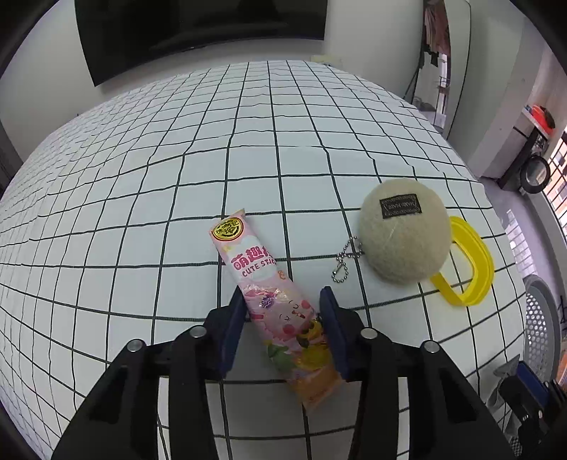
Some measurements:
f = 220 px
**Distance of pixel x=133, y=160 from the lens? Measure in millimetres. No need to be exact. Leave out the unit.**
203

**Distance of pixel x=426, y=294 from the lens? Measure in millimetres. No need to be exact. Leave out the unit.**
131

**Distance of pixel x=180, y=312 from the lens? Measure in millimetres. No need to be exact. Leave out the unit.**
124

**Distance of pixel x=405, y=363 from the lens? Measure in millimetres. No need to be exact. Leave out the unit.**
62

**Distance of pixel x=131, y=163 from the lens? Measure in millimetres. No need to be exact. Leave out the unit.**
201

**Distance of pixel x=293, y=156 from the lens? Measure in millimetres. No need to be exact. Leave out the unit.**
196

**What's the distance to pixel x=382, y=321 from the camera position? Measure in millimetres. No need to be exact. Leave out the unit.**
123

